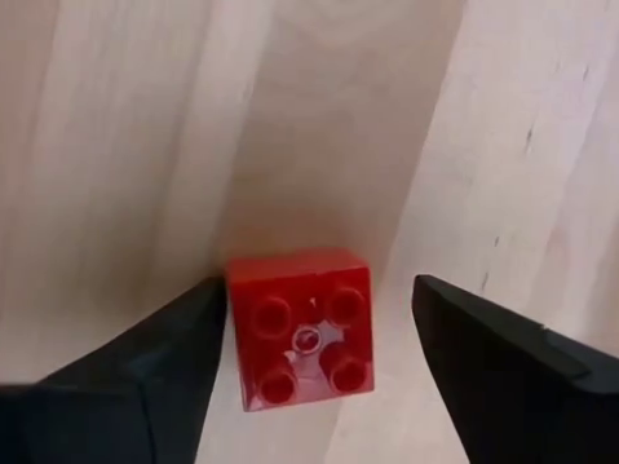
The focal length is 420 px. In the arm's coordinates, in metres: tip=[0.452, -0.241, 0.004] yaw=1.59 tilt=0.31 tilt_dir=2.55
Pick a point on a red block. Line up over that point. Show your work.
Red block: pixel (301, 327)
Spot straight below the gripper: (314, 303)
Offset right in the image ~ -0.006 m
Offset up in the image ~ -0.001 m
Image right, in the arm's axes = (cos(yaw), sin(yaw)) = (cos(1.59), sin(1.59)) = (-0.019, 1.000)
Image up, in the arm's axes = (-sin(yaw), cos(yaw)) = (-1.000, -0.019)
Move = offset right * image right + offset up * image up = -0.006 * (-0.019, 1.000) + (-0.001) * (-1.000, -0.019) = (0.001, -0.006) m
Target = tip + move = (0.452, -0.241) + (0.001, -0.006) = (0.453, -0.247) m
Length of the move = sqrt(0.001**2 + (-0.006)**2) = 0.006 m
Lined up before moving (within 0.02 m)? 0.006 < 0.02, so yes
